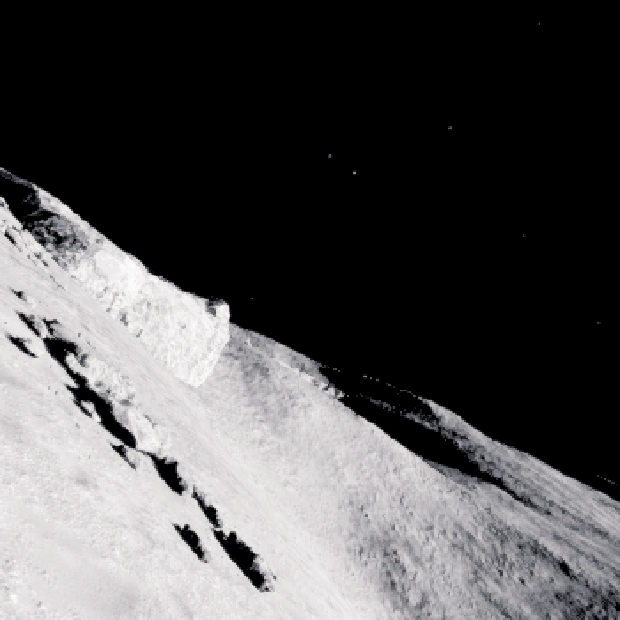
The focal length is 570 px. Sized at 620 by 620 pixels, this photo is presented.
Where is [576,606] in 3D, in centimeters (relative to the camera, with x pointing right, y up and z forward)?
(3030, -3332, 6415)

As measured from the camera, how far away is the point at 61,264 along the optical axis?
35.8 m

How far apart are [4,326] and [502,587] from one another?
6308 cm

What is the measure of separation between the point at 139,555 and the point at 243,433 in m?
46.2

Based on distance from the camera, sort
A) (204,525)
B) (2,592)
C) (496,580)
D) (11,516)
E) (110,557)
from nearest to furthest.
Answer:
(2,592)
(11,516)
(110,557)
(204,525)
(496,580)

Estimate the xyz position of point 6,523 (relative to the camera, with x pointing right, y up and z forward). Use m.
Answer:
(-2.48, -1.74, 4.99)

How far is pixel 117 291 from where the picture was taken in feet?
130

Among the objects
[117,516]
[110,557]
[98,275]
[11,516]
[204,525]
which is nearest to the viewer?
[11,516]

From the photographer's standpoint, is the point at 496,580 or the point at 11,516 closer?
the point at 11,516

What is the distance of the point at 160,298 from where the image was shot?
4500cm

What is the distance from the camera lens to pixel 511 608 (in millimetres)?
56349

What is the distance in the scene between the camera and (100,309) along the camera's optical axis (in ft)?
117

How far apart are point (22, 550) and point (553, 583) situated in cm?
7793

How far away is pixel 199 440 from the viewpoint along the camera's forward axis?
21890mm

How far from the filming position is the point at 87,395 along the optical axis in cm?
1177

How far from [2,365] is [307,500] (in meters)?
45.9

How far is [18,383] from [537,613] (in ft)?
209

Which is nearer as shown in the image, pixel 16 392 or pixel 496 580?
pixel 16 392

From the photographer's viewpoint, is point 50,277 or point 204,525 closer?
point 204,525

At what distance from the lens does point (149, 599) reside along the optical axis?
20.4 feet

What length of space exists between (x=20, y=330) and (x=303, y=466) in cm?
4889

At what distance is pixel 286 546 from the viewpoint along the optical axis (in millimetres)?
19859

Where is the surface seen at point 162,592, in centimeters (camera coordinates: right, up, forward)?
(-161, -313, 667)
